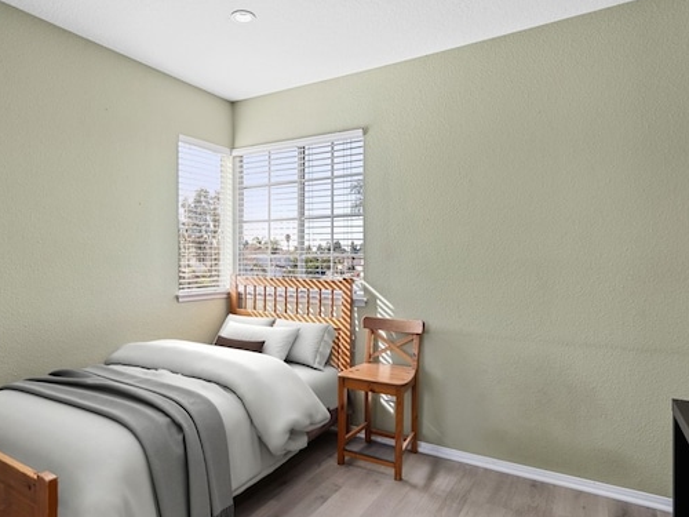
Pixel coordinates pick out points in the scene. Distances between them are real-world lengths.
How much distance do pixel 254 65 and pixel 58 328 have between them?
86.8 inches

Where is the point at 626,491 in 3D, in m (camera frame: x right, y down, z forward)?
(1.55, 1.29, 2.64)

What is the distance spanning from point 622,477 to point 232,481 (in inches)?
84.3

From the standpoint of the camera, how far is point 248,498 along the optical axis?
2507 mm

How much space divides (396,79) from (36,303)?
2749 millimetres

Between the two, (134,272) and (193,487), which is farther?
(134,272)

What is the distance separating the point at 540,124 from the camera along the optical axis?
2.90 m

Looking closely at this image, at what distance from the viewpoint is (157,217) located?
3403 millimetres

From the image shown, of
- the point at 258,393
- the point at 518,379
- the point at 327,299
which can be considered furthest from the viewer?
the point at 327,299

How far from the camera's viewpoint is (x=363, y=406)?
3.50 meters

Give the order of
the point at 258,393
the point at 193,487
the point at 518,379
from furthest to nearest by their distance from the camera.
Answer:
the point at 518,379 > the point at 258,393 > the point at 193,487

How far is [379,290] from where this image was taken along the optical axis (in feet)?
11.2

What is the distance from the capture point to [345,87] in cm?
355

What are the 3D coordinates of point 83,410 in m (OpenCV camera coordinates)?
(-1.19, 0.69, 2.03)

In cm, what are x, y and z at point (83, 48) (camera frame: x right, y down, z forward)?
(-165, -132, 288)

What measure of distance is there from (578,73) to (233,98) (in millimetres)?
2618

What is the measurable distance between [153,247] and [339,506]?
2.18m

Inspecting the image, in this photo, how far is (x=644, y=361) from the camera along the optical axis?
2629 millimetres

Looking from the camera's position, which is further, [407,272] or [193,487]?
[407,272]

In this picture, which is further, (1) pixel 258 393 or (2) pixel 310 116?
(2) pixel 310 116

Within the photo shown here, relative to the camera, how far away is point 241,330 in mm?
3457

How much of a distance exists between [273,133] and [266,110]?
0.21 m

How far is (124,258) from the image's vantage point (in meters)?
3.14
